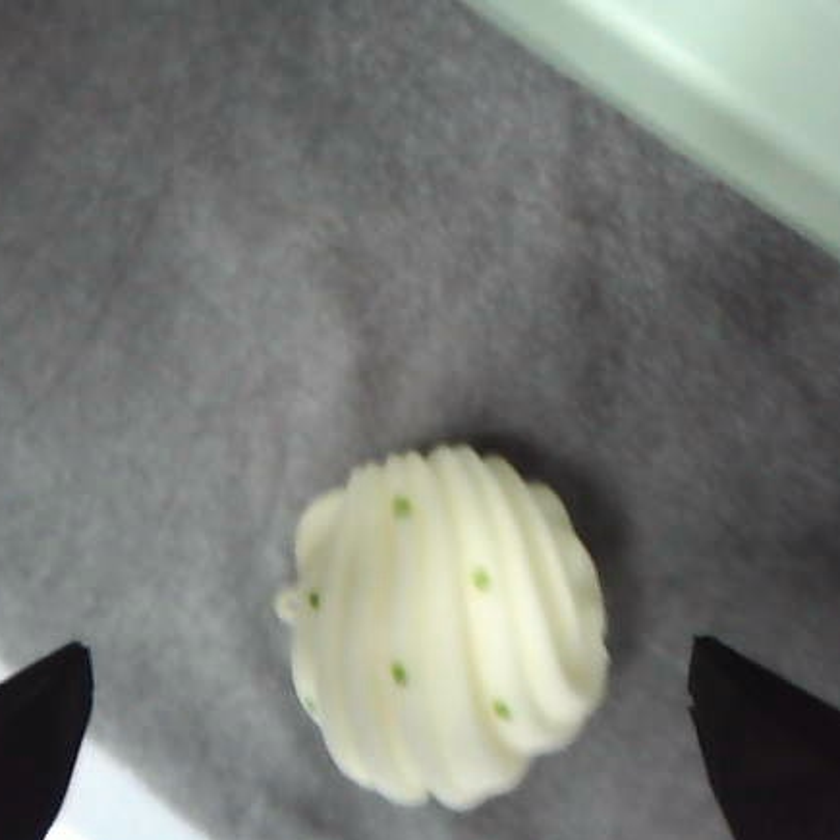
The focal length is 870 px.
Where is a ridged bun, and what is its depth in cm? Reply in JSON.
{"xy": [452, 622], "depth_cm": 13.5}
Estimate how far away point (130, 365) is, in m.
0.170
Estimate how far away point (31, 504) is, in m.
0.175
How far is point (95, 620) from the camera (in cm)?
17.3
